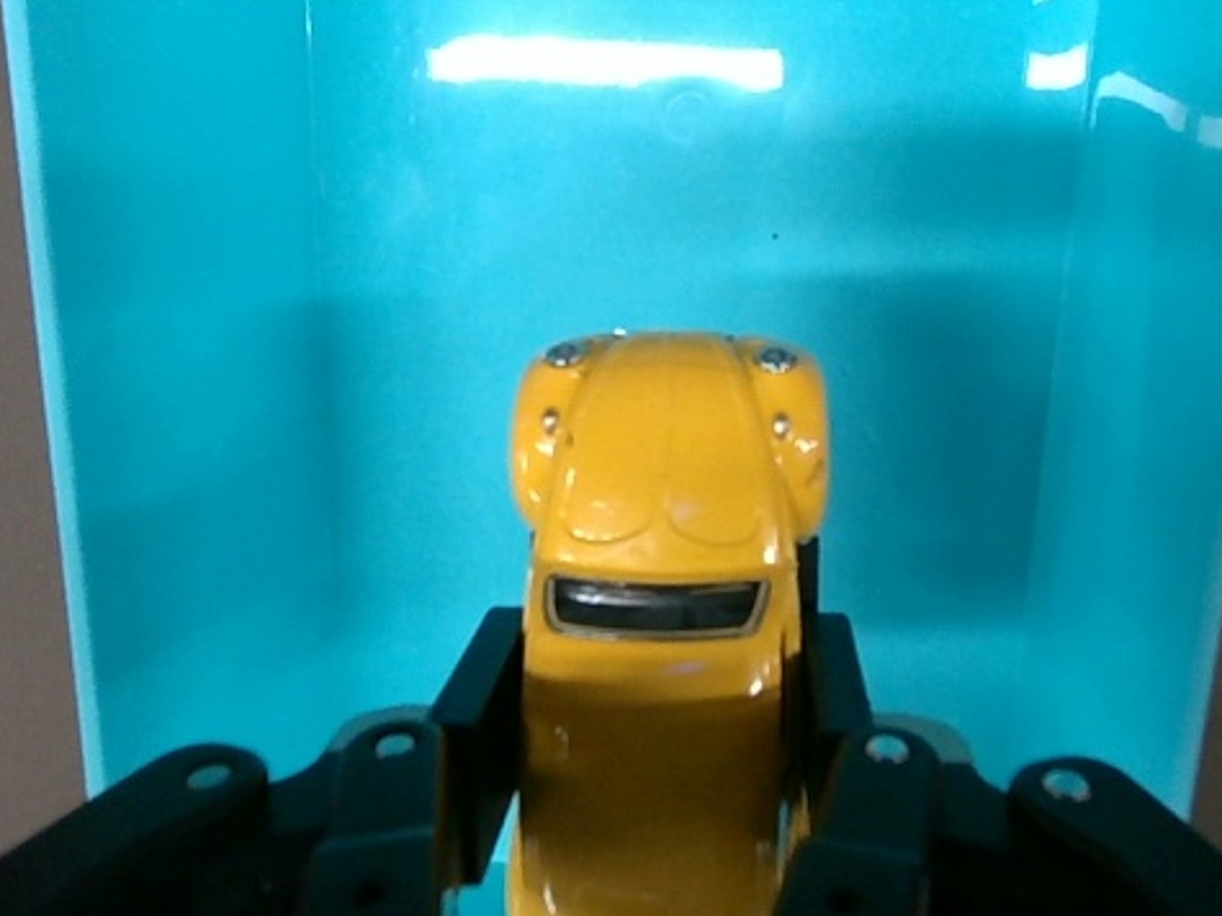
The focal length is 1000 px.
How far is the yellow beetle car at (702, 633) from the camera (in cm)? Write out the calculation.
True size ≈ 3.6 cm
Opposite edges: (526, 631), (799, 635)
Apparent size = √((799 − 526)² + (635 − 631)²) = 273 px
Depth = focal length × true size ÷ apparent size = 1000 × 3.6 ÷ 273 = 13.2 cm
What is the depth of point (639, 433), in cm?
14.0
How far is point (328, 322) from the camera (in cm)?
29.8
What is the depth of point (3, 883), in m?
0.092
